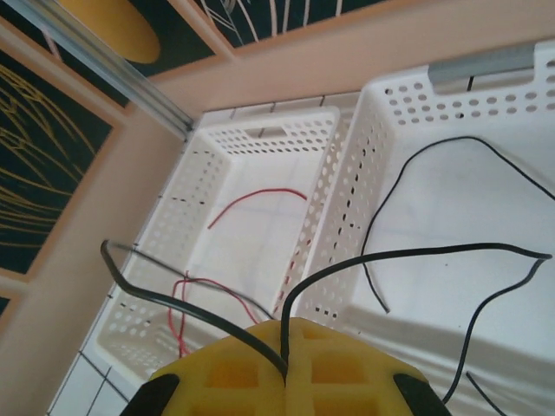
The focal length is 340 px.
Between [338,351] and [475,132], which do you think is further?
[475,132]

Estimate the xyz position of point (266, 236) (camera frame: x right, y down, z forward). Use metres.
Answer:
(-0.014, 0.032, 0.448)

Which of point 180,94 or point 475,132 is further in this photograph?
point 180,94

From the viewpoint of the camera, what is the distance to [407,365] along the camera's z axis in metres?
0.066

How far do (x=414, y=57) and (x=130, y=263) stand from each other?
1.442 ft

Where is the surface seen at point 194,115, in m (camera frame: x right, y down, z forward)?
(-0.177, -0.206, 0.732)

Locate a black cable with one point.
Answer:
(407, 253)

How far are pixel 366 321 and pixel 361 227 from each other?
9.4cm

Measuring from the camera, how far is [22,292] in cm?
57.5

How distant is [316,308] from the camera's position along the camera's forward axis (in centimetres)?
30.7

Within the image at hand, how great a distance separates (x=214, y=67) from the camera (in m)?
0.554

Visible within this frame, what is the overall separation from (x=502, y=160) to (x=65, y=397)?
688 mm

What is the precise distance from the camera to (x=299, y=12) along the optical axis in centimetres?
40.1

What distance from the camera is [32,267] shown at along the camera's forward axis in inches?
22.94

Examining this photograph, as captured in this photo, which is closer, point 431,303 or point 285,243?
point 431,303

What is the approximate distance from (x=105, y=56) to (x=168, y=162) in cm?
23.3

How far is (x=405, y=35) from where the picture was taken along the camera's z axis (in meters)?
0.376

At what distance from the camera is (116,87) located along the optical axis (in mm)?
660
